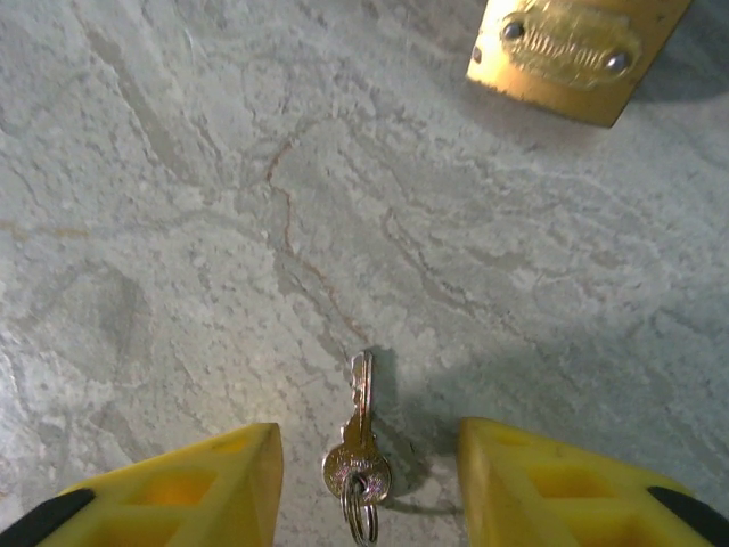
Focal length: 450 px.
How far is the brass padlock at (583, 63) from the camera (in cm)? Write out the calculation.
True size ≈ 3.0 cm
Edge pixels: (469, 63), (650, 63)
Size in pixels = 650 - 469 = 181 px
Distance from the camera = focal length × true size / size in pixels = 450 × 3.0 / 181 = 7.5 cm
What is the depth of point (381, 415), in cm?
9.8
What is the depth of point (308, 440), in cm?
10.1
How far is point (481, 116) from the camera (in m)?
0.093
